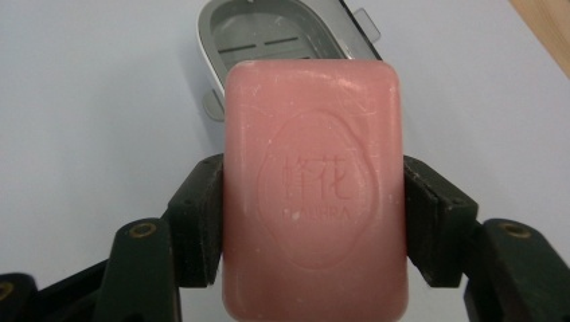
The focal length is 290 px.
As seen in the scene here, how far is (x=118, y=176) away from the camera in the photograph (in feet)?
0.60

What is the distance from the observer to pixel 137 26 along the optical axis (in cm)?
21.6

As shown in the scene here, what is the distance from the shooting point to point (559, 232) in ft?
0.64

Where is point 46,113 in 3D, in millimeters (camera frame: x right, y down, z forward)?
(-158, -31, 192)

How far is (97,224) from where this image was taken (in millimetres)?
175

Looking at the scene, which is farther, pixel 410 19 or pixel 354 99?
pixel 410 19

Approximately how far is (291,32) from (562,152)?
0.21m

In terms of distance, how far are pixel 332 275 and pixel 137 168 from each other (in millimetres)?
157

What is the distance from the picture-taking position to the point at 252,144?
0.08 meters

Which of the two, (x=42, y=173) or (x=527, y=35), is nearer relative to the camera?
(x=42, y=173)

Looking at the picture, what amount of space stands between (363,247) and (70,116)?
0.21m

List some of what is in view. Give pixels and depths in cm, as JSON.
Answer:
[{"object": "soap dish", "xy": [282, 36], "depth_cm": 19.5}, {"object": "pink soap bar", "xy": [315, 181], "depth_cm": 7.5}]

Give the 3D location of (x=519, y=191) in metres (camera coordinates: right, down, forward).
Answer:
(0.163, 0.021, 0.200)

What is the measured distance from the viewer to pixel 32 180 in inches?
7.09

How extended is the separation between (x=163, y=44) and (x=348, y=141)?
190mm

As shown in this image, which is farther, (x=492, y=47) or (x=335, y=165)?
(x=492, y=47)

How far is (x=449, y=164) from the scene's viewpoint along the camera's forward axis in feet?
0.66

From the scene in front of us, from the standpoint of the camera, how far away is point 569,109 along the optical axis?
22.1 centimetres
